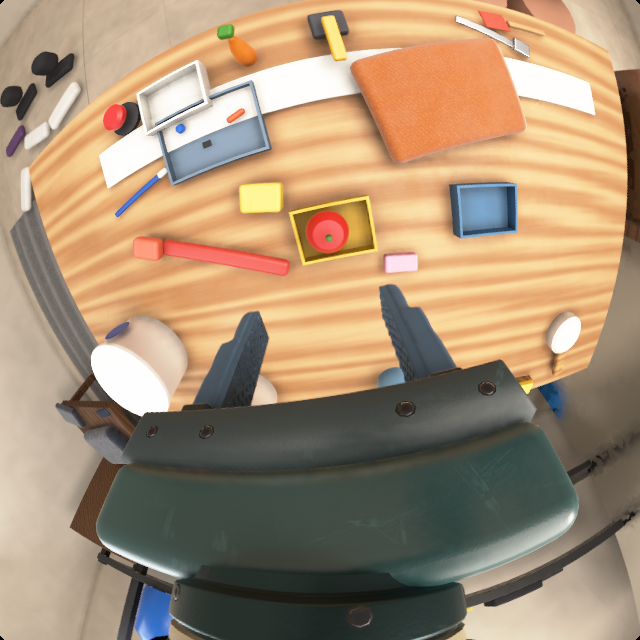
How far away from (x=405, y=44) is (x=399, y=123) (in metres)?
0.150

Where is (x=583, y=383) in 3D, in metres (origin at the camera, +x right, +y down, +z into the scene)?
(1.487, 0.358, 0.982)

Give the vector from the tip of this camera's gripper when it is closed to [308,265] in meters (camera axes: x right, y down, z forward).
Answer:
(-0.019, -0.081, 0.263)

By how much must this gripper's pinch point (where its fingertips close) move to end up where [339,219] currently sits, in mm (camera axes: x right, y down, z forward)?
(25, -127, 182)

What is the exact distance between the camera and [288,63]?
250 mm

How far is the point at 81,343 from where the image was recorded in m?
1.465

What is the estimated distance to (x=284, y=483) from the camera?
47 mm

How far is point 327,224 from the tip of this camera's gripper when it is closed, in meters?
0.214

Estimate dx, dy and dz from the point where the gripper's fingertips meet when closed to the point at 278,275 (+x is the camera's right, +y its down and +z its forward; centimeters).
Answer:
(-6.7, -6.7, 27.3)

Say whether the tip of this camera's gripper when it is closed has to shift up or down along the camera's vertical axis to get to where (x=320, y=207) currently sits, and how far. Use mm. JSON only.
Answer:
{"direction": "up", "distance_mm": 147}

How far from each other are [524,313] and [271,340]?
51.1cm

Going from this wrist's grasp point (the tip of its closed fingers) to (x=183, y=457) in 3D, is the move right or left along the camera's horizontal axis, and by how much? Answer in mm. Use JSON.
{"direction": "left", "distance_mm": 35}

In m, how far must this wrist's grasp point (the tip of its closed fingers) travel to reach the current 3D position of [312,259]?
0.250

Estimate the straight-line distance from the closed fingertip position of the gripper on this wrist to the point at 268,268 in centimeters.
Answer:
27.1

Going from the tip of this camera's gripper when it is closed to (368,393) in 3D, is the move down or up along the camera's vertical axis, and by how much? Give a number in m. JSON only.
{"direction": "down", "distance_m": 0.022}

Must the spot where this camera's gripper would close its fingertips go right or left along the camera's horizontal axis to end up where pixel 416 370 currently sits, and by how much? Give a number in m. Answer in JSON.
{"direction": "right", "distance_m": 0.031}

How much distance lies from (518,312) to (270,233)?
49.0 cm

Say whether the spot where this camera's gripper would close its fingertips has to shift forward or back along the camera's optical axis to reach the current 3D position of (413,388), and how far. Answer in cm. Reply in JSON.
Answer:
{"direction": "back", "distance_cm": 9.1}

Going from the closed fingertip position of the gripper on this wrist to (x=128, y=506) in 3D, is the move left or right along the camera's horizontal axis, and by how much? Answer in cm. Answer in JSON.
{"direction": "left", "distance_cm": 4.7}

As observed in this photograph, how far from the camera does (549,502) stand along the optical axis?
0.088 ft
